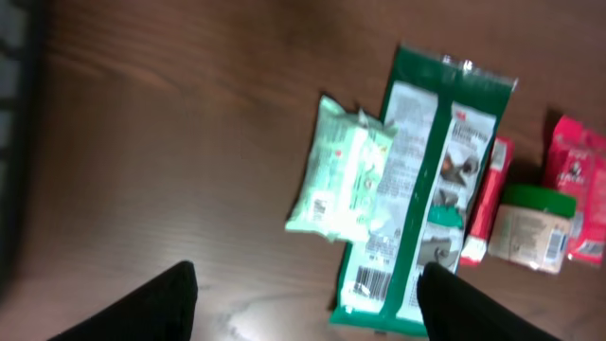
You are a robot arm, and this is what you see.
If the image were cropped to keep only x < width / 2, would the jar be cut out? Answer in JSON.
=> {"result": "yes"}
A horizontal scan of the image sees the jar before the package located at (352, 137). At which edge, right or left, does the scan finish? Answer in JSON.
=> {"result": "left"}
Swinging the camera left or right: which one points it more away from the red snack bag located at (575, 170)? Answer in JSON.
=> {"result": "left"}
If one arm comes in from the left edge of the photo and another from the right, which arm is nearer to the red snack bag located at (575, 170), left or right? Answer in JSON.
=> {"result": "right"}
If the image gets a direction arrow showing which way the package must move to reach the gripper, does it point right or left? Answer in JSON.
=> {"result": "left"}
